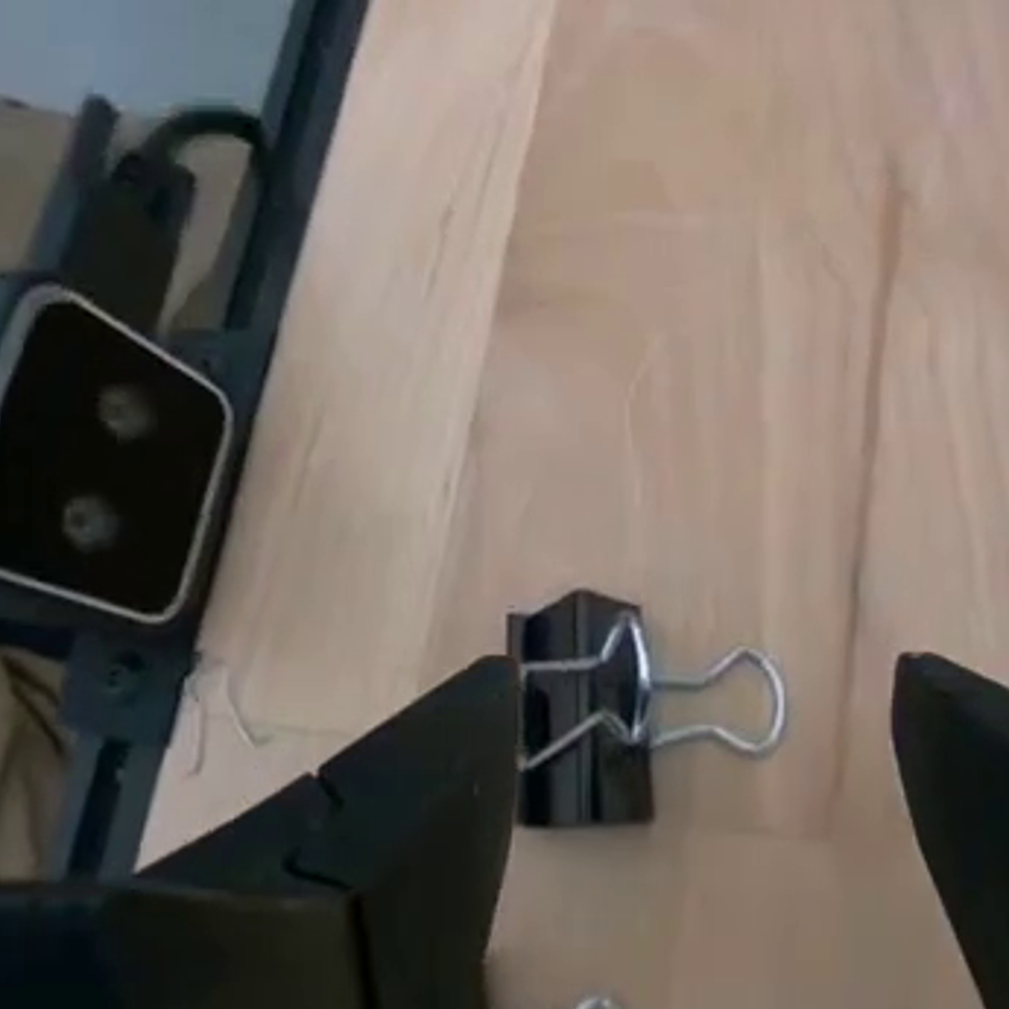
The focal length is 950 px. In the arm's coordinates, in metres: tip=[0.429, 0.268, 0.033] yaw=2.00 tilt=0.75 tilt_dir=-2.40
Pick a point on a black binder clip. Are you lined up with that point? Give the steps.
Black binder clip: pixel (586, 720)
Going straight down, the gripper lands at: (742, 729)
Error right in the image ≈ -0.022 m
Error up in the image ≈ 0.001 m
Image right, in the arm's axes = (cos(yaw), sin(yaw)) = (cos(2.00), sin(2.00)) = (-0.416, 0.909)
Image up, in the arm's axes = (-sin(yaw), cos(yaw)) = (-0.909, -0.416)
Move = error right * image right + error up * image up = -0.022 * (-0.416, 0.909) + 0.001 * (-0.909, -0.416) = (0.008, -0.020) m
Goal = tip + move = (0.429, 0.268) + (0.008, -0.020) = (0.437, 0.248) m
Distance to move = sqrt(0.008^2 + (-0.020)^2) = 0.022 m
Lined up (within 0.02 m)? 0.022 >= 0.02, so no
